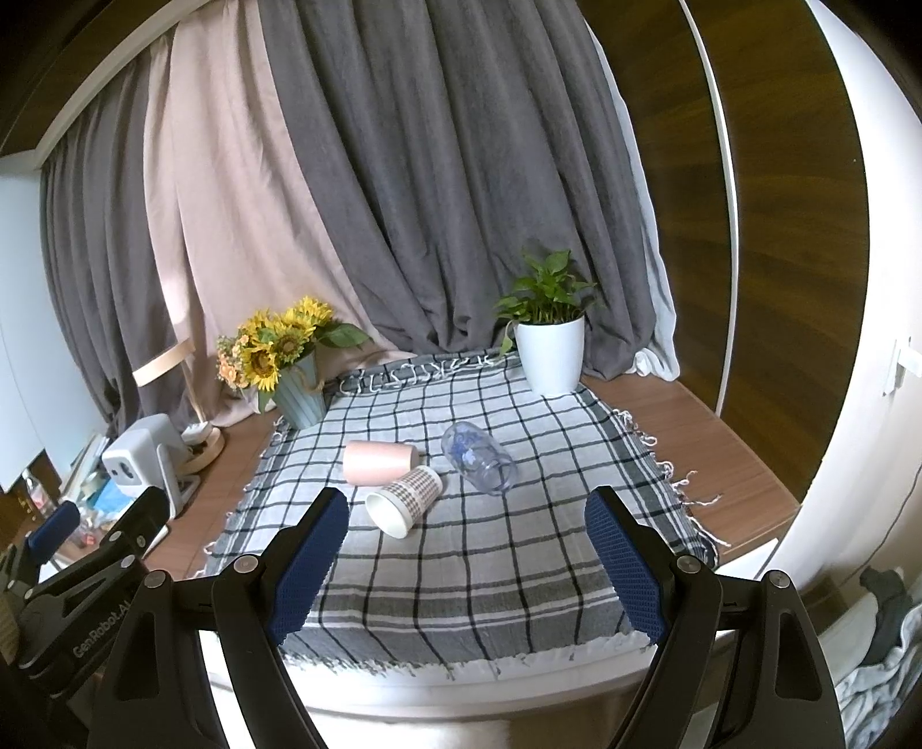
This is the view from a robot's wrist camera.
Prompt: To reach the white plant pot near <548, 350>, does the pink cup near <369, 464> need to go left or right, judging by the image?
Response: Right.

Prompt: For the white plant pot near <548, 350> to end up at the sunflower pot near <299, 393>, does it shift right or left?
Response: Left.

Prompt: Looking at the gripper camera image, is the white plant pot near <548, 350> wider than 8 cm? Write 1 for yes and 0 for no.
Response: 1

